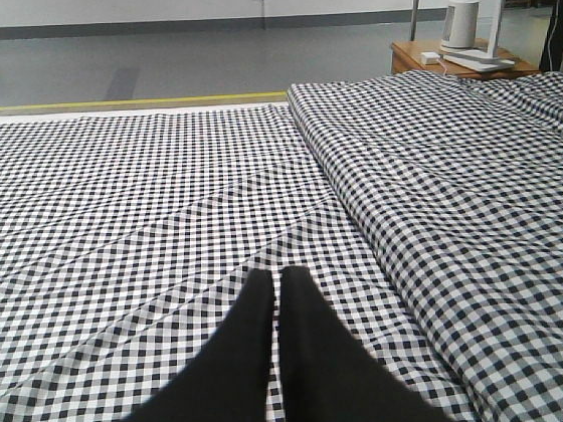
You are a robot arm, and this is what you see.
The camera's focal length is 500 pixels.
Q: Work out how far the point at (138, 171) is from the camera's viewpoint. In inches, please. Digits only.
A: 44.6
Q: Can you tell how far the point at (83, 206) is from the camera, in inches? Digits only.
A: 39.8
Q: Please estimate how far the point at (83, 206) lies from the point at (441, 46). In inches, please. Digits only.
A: 60.6
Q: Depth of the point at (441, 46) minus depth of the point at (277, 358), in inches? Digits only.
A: 72.8
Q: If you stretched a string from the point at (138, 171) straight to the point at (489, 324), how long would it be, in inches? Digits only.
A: 31.7
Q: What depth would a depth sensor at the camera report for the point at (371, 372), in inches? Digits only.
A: 3.1
